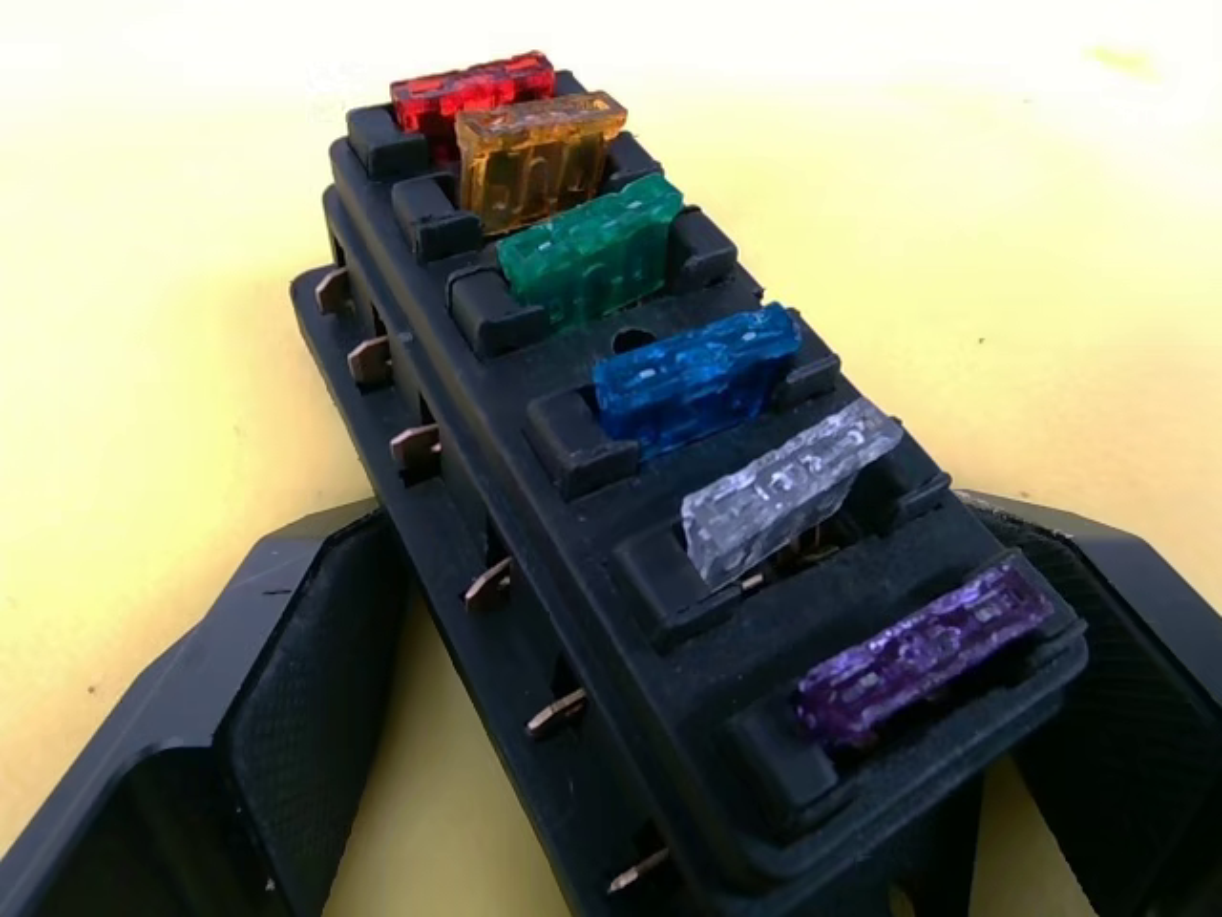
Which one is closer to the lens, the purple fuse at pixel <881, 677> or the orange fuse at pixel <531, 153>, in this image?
The purple fuse.
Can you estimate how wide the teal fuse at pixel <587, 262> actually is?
13 mm.
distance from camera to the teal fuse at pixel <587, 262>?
85 mm.
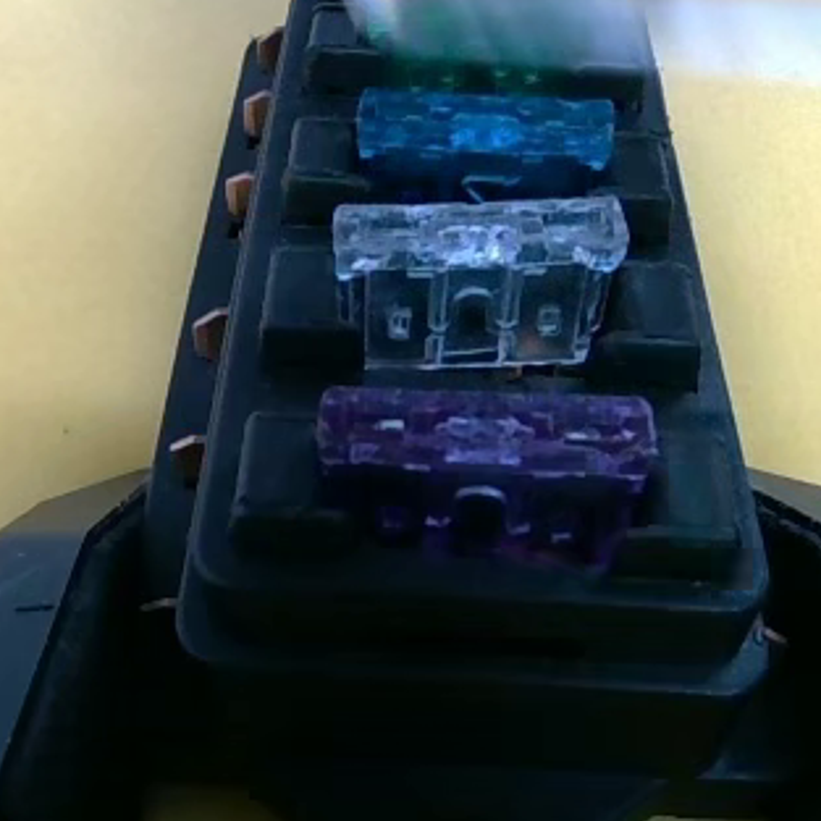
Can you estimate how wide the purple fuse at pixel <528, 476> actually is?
10 mm.
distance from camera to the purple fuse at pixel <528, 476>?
62 mm.
